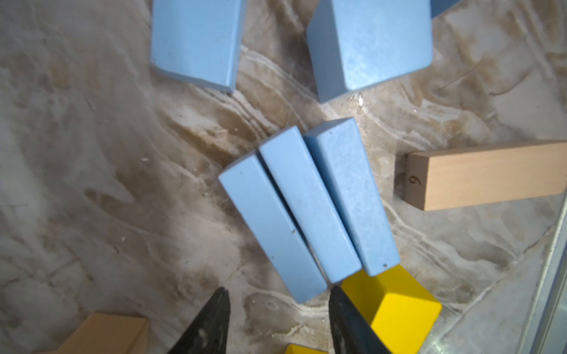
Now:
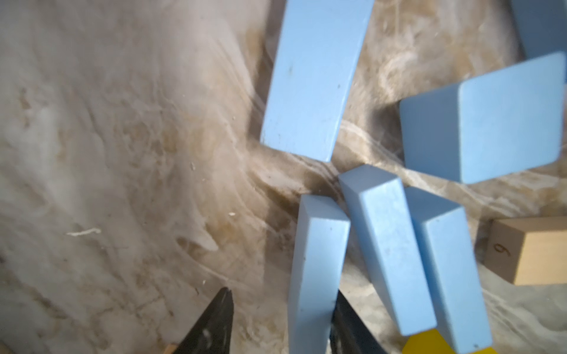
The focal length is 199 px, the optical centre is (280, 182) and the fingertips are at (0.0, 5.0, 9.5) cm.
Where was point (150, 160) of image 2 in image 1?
[39, 99]
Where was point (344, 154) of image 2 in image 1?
[257, 88]
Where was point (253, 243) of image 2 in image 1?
[172, 192]
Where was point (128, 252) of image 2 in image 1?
[28, 211]
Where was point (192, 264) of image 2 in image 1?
[106, 219]
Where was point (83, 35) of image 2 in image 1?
out of view
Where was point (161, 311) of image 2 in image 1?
[78, 276]
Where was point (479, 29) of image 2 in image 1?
out of view
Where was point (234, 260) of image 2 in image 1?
[153, 212]
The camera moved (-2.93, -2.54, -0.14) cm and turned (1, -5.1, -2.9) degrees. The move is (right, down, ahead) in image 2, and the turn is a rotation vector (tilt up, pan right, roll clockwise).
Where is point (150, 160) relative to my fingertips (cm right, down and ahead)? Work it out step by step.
Same point in image 1: (39, 99)
Lens distortion: small
Corrected for the turn = (39, 99) rotated by (-1, 5.1, 2.9) degrees = (84, 100)
Shift in x = 84 - 150 = -66 px
Pixels from centre = 84 - 280 = -196 px
Depth = (focal length · move right - pixels from centre · move ahead) / shift = (199 · (-2.93) - (-196) · (-0.14)) / (-66) = (-583.07 - 27.44) / (-66) = -610.51 / (-66) = 9.3 cm
Right of the camera = (x - centre x) · depth / focal length = (150 - 280) · 9.3 / 199 = -6.1 cm
Down from the camera = (y - centre y) · depth / focal length = (160 - 182) · 9.3 / 199 = -1.0 cm
From the fingertips = (right, down, depth) - fingertips = (-6.1, -1.0, 9.3) - (0.0, 5.0, 9.5) = (-6.1, -6.0, -0.2) cm
Between the fingers? no
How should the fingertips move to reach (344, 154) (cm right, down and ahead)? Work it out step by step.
Same point in image 1: (257, 88)
Lens distortion: small
Corrected for the turn = (257, 88) rotated by (-1, 5.1, 2.9) degrees = (280, 92)
Shift in x = 280 - 344 = -64 px
Pixels from centre = 280 - 280 = 0 px
Depth = (focal length · move right - pixels from centre · move ahead) / shift = (199 · (-2.93) - 0 · (-0.14)) / (-64) = (-583.07 - 0) / (-64) = -583.07 / (-64) = 9.1 cm
Right of the camera = (x - centre x) · depth / focal length = (344 - 280) · 9.1 / 199 = 2.9 cm
Down from the camera = (y - centre y) · depth / focal length = (154 - 182) · 9.1 / 199 = -1.3 cm
From the fingertips = (right, down, depth) - fingertips = (2.9, -1.3, 9.1) - (0.0, 5.0, 9.5) = (2.9, -6.3, -0.4) cm
Between the fingers? no
